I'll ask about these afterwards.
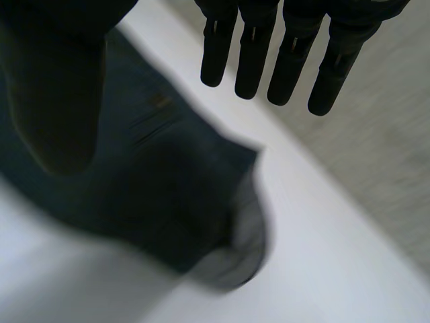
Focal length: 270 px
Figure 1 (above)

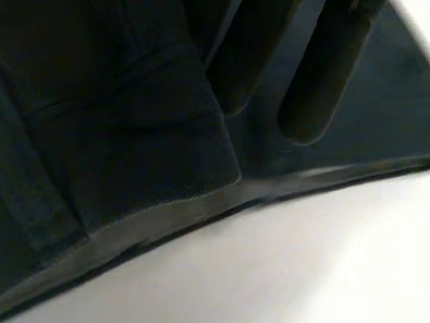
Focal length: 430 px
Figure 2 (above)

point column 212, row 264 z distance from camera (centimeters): 31.0
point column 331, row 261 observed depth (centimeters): 33.8
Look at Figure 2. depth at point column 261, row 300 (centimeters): 31.4
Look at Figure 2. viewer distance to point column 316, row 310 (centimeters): 32.5
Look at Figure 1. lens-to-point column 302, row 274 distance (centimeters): 41.4
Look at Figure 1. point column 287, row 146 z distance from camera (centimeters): 62.9
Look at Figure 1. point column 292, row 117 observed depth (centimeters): 65.1
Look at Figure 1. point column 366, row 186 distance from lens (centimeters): 59.4
